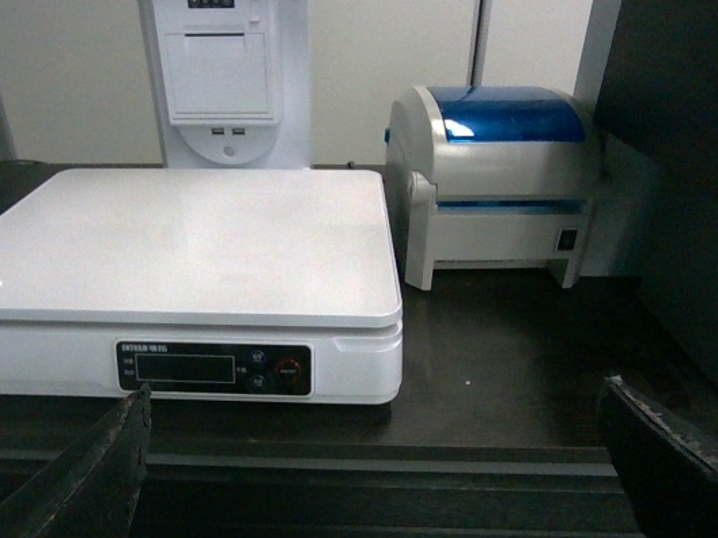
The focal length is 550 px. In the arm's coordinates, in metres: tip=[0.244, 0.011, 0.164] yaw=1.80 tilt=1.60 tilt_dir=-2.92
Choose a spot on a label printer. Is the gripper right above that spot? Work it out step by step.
Label printer: pixel (505, 182)
Where the gripper would land: below the image
Error right in the image ≈ 0.151 m
Error up in the image ≈ 0.397 m
Image right, in the arm's axes = (cos(yaw), sin(yaw)) = (cos(1.80), sin(1.80)) = (-0.227, 0.974)
Image up, in the arm's axes = (-sin(yaw), cos(yaw)) = (-0.974, -0.227)
Move = error right × image right + error up × image up = 0.151 × (-0.227, 0.974) + 0.397 × (-0.974, -0.227) = (-0.421, 0.057) m
New position = tip + move = (0.244, 0.011) + (-0.421, 0.057) = (-0.177, 0.068) m
Distance to move = √((-0.421)² + 0.057²) = 0.425 m
Lined up (within 0.02 m)? 0.425 ≥ 0.02, so no
